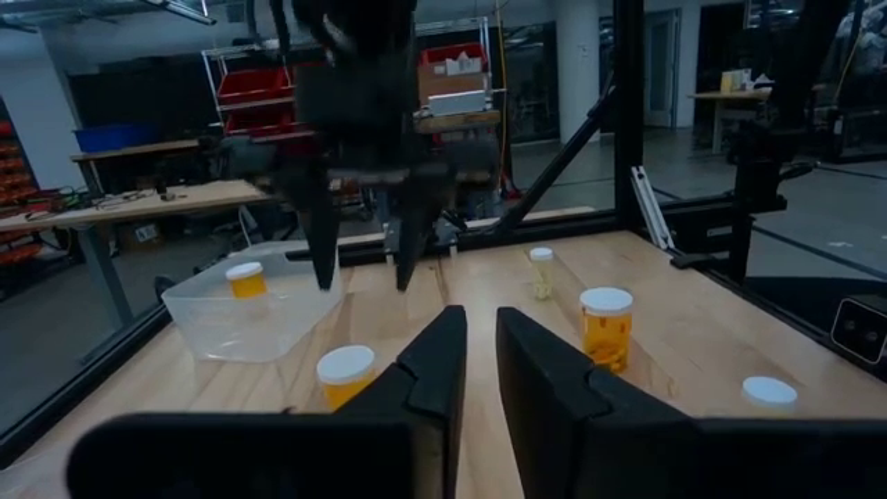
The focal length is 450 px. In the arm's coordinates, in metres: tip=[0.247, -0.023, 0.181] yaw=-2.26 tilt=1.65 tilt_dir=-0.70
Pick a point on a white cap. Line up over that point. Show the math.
White cap: at (347, 365)
Going straight down, the gripper lands: below the image
Gap right in the image ~ -0.100 m
Gap up in the image ~ 0.211 m
Image right, in the arm's axes = (cos(yaw), sin(yaw)) = (cos(-2.26), sin(-2.26)) = (-0.636, -0.772)
Image up, in the arm's axes = (-sin(yaw), cos(yaw)) = (0.772, -0.636)
Move = gap right * image right + gap up * image up = -0.100 * (-0.636, -0.772) + 0.211 * (0.772, -0.636) = (0.226, -0.057) m
Target = tip + move = (0.247, -0.023) + (0.226, -0.057) = (0.473, -0.080) m
Length of the move = sqrt(0.226**2 + (-0.057)**2) = 0.233 m
Lined up before moving (within 0.02 m)? 0.233 >= 0.02, so no
